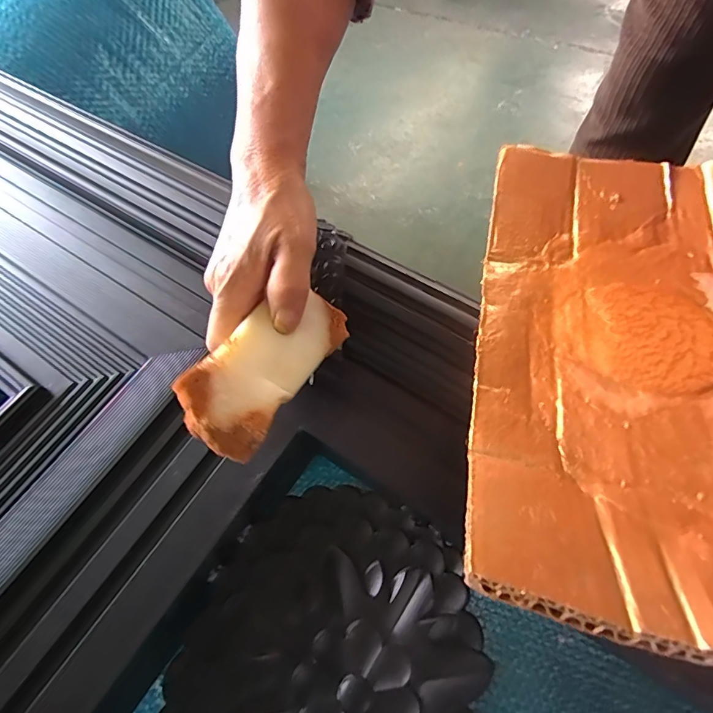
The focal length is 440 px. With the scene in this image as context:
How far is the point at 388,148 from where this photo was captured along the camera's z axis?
3.666ft

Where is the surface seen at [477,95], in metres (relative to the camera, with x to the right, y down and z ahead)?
(0.351, -0.758, 1.272)

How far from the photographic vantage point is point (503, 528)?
0.317 feet

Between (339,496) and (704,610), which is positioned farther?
(339,496)

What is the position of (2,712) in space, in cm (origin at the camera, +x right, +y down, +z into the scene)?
(-18.9, 19.0, 23.4)

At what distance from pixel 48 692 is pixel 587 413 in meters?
0.31

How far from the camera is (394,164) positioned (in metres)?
1.08

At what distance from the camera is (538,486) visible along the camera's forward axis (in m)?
0.11

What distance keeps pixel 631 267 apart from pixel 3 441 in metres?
0.38

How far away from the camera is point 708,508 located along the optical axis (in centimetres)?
10.5

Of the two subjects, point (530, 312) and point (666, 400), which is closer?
point (666, 400)

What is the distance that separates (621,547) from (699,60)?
50.0cm

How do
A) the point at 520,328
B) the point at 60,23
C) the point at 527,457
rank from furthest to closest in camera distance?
the point at 60,23 > the point at 520,328 > the point at 527,457

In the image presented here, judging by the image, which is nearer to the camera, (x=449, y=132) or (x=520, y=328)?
(x=520, y=328)

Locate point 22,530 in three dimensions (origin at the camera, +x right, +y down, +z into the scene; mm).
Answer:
(-203, 106, 267)

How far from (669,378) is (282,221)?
19.0 cm

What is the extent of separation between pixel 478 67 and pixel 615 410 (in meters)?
1.52

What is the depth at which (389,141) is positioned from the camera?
3.713 feet

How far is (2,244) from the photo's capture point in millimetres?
712

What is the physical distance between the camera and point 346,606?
0.890 feet

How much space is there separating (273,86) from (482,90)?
1.26m

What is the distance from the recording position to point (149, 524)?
10.67 inches

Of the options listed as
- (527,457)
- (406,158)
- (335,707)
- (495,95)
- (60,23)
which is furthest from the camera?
(495,95)
